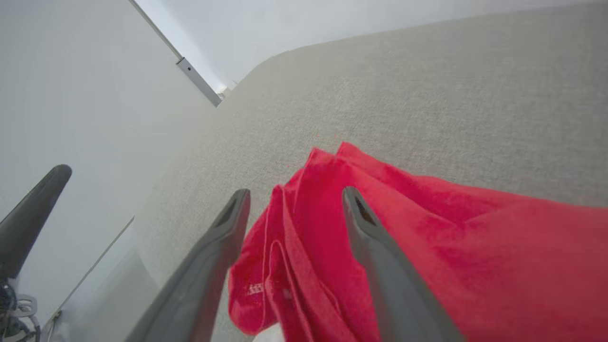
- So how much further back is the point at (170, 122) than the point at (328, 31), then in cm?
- About 50.4 cm further away.
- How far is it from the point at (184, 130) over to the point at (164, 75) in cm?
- About 24.2 cm apart.
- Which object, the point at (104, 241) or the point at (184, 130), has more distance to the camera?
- The point at (184, 130).
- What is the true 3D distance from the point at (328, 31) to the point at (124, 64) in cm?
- Approximately 87.3 cm.
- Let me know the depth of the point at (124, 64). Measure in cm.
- 91.2 cm or so.
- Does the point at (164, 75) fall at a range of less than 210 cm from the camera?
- yes
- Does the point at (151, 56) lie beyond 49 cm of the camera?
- yes
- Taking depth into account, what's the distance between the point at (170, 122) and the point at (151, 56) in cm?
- 27.8 cm or so.
